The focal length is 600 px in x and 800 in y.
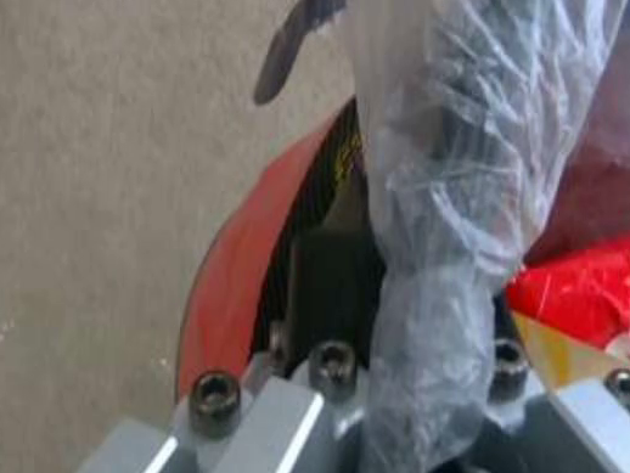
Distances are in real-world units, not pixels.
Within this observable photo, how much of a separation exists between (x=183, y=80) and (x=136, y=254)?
0.513ft

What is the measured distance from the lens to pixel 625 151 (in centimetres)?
17.6

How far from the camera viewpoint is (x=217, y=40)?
2.123 ft

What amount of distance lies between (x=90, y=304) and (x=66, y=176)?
8.8 centimetres

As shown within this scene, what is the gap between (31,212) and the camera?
0.487m

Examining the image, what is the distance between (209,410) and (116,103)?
507mm

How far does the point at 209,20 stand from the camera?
2.130 ft

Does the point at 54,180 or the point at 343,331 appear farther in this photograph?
the point at 54,180

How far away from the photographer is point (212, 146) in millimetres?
600

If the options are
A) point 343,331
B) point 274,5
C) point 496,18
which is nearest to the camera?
point 496,18

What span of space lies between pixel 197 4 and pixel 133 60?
0.102 metres

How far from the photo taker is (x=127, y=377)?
48.6 centimetres

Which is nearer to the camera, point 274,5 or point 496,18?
point 496,18

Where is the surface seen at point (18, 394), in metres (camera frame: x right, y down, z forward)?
(-0.218, 0.087, 0.442)

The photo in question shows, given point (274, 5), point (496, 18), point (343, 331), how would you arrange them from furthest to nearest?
point (274, 5), point (343, 331), point (496, 18)

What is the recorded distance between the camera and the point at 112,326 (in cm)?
49.4

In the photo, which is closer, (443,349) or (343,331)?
(443,349)

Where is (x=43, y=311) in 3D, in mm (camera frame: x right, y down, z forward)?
(-213, 44, 469)

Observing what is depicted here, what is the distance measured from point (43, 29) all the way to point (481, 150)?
54.5 centimetres

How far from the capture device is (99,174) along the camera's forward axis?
52.8cm

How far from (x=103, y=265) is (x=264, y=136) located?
20.8cm

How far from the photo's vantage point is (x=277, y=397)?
0.292ft

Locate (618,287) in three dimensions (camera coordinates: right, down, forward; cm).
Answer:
(7.4, 0.9, 14.3)
